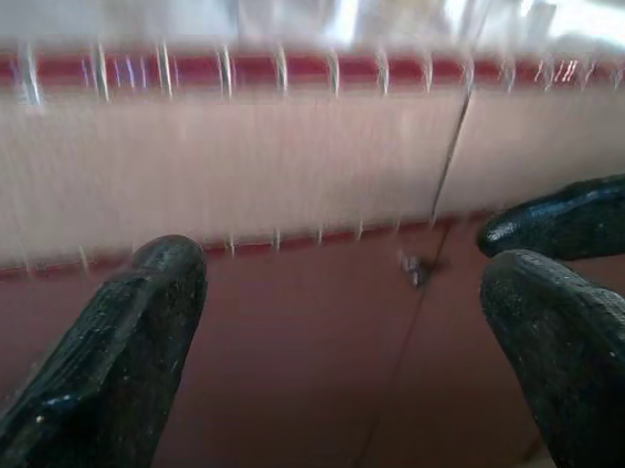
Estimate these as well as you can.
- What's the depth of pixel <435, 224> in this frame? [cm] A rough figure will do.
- 23 cm
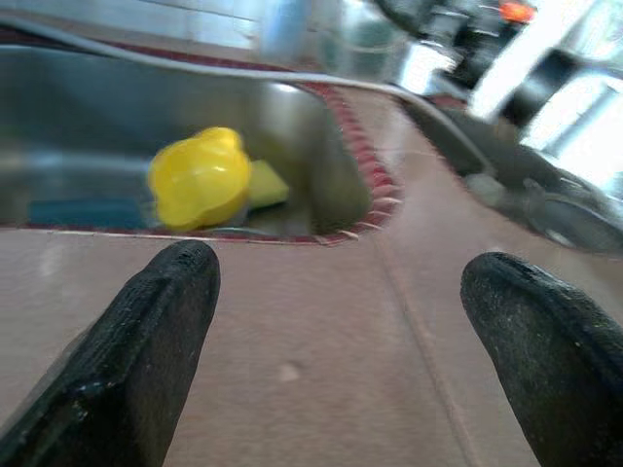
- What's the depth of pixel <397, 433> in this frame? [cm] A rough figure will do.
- 15 cm
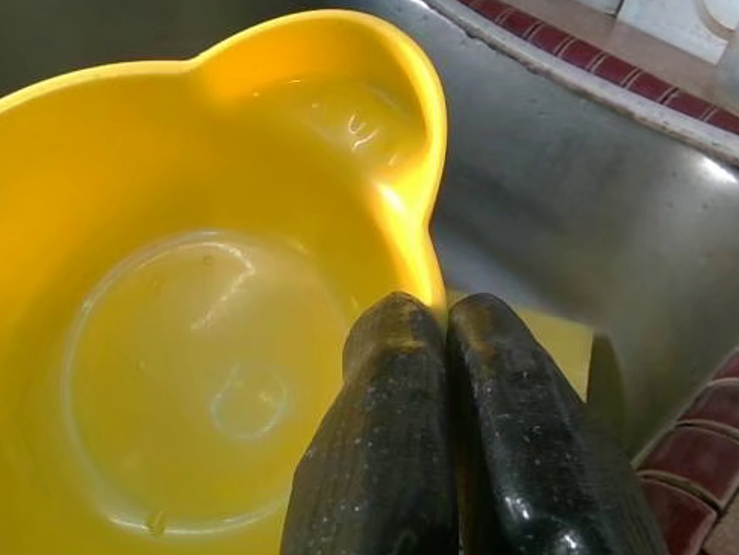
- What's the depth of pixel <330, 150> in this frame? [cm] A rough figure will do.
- 14 cm
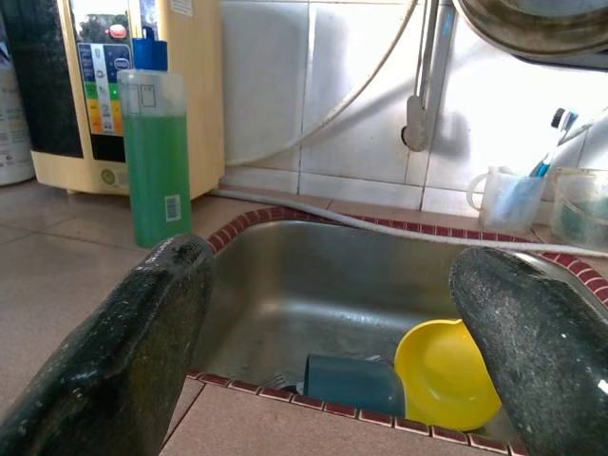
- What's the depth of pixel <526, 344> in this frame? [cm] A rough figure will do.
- 7 cm
